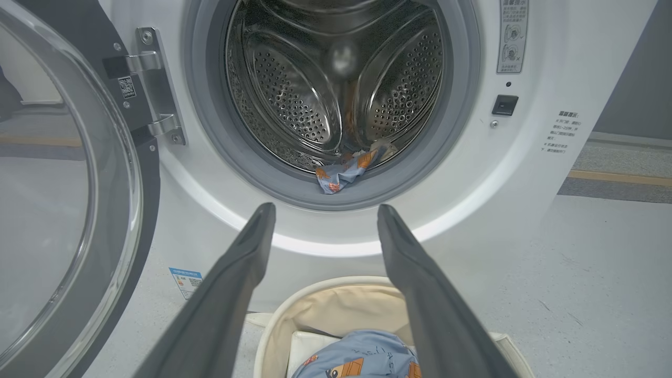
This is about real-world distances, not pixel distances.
The segment joining the spot at pixel x=161, y=239 and the spot at pixel x=71, y=361 has a length of 30.2 centimeters.
The spot at pixel x=456, y=71 is at a depth of 26.6 centimeters.
The depth of the spot at pixel x=139, y=57 is 27.3 centimeters.
From the spot at pixel x=456, y=71 to the spot at pixel x=224, y=236 it is 40.3 centimeters.
The spot at pixel x=71, y=361 sits 17.5 centimeters from the camera.
A straight line from the spot at pixel x=168, y=71 to the spot at pixel x=139, y=57 would be 3.1 centimeters long.
Relative to the camera, the spot at pixel x=329, y=261 sits at a depth of 42.6 centimeters.
